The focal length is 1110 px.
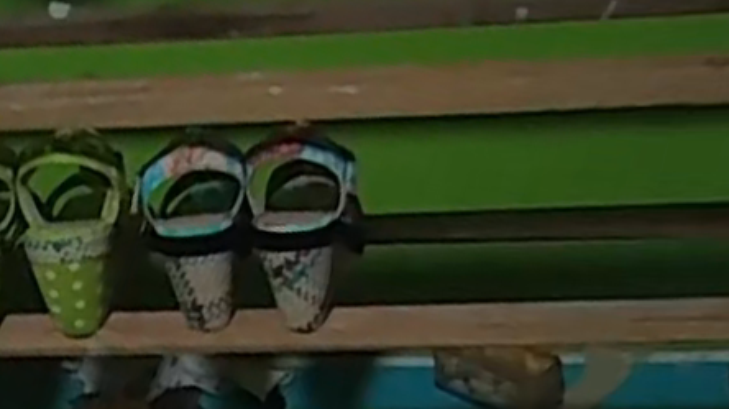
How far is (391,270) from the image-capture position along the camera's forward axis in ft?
3.480

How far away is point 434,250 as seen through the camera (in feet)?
3.401

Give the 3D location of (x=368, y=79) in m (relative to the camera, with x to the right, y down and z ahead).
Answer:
(0.003, -0.085, 0.759)

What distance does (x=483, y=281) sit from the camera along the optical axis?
1.092 m

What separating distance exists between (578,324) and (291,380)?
42.8cm

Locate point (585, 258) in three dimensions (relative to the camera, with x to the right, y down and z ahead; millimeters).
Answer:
(205, 51, 1052)

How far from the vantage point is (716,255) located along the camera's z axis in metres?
1.059

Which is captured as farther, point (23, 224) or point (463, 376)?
point (463, 376)

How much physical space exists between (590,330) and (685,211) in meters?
0.246

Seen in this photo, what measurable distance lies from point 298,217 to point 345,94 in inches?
4.10

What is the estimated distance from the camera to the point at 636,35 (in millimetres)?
910

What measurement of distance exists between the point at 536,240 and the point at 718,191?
18.8 centimetres

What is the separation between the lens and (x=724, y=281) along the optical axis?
109.0cm

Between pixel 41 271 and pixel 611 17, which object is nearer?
pixel 41 271

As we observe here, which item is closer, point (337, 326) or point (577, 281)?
point (337, 326)

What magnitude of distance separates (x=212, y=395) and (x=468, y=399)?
0.890 feet

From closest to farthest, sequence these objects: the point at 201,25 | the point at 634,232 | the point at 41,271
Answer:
the point at 41,271 → the point at 201,25 → the point at 634,232

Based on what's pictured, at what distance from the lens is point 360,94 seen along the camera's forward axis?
0.771 meters

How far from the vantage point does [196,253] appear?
793 mm

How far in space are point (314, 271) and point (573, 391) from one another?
18.71 inches

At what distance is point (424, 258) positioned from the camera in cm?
104.5

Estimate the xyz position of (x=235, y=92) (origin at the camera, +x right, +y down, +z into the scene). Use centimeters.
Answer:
(-8.8, -7.6, 75.1)

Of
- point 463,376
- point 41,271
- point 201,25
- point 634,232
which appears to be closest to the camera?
point 41,271
